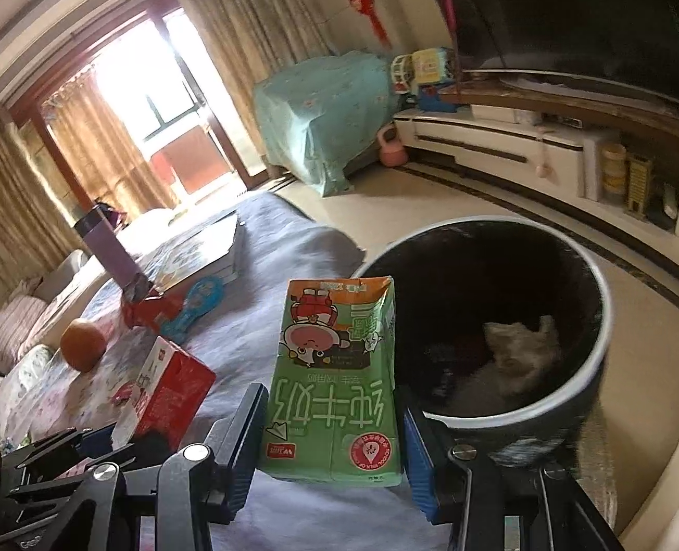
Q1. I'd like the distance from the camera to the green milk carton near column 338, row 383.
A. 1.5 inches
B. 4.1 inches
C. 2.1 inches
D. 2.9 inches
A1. B. 4.1 inches

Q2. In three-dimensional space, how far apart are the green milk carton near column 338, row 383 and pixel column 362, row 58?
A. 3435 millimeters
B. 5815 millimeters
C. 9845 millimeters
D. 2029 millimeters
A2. D. 2029 millimeters

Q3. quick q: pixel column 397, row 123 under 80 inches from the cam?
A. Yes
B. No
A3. A. Yes

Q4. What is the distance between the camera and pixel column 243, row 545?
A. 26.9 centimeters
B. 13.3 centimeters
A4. B. 13.3 centimeters

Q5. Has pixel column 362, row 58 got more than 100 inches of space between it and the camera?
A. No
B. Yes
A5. A. No

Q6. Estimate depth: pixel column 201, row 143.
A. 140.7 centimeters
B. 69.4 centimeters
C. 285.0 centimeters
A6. C. 285.0 centimeters

